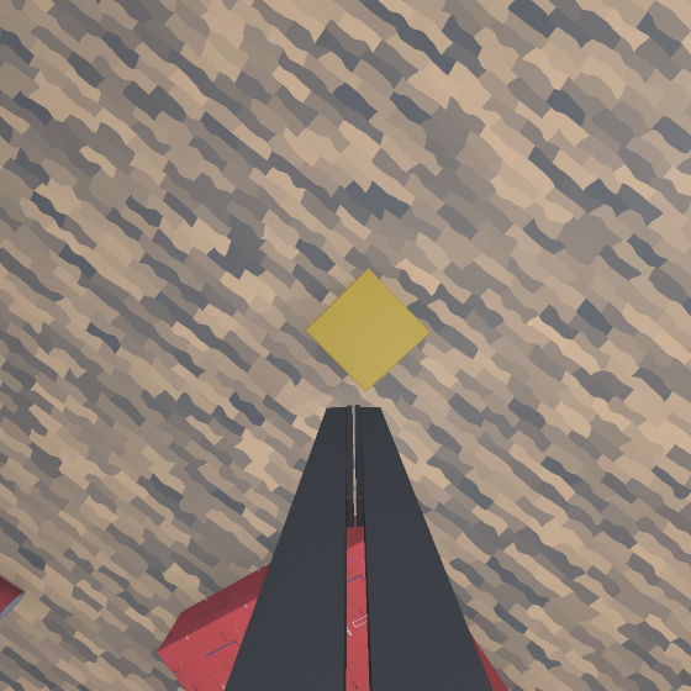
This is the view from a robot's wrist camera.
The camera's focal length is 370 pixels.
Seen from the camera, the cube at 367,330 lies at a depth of twenty-four centimetres.
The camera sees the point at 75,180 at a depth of thirty centimetres.
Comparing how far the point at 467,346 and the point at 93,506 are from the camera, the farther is the point at 93,506.
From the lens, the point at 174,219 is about thirty centimetres away.
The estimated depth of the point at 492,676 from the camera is thirty-two centimetres.
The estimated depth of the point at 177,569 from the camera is thirty-five centimetres.
